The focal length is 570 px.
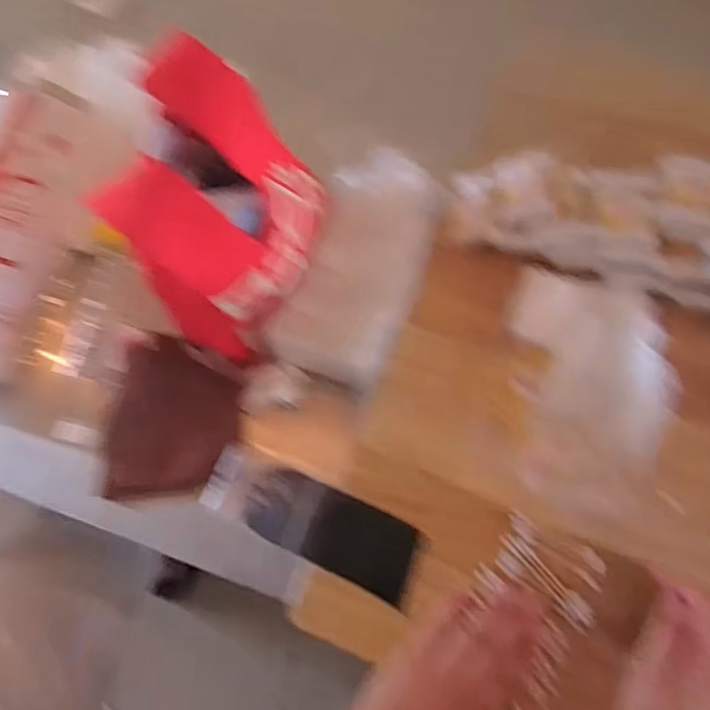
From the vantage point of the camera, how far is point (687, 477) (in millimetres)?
518

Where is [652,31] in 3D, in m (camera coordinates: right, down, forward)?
(0.655, -0.707, 1.155)

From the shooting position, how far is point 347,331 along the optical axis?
1.865 ft

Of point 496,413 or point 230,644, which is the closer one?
point 496,413

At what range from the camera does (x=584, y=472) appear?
0.52m

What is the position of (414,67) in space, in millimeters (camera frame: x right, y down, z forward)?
(156, -748, 1389)

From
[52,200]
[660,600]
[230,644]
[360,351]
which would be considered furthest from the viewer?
[230,644]

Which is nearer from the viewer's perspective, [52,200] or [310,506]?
[310,506]

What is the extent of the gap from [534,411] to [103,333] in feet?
1.41

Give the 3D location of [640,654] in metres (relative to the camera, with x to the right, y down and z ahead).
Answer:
(0.205, 0.211, 0.441)

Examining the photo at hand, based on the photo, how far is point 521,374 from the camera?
540mm

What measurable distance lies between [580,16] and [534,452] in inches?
48.14

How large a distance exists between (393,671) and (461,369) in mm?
249

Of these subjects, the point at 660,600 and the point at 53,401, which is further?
the point at 53,401

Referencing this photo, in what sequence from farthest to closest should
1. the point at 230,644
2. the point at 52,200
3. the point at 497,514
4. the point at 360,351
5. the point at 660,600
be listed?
the point at 230,644 → the point at 52,200 → the point at 360,351 → the point at 497,514 → the point at 660,600

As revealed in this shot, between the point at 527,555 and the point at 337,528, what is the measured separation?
219mm

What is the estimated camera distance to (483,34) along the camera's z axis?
1377 mm

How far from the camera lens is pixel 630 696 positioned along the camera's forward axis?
43.3cm

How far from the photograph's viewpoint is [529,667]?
1.578 ft

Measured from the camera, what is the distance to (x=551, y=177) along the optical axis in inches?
21.75

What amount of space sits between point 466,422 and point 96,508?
0.36m

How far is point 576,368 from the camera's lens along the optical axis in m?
0.53

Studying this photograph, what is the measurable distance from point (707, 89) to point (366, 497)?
1.02 meters
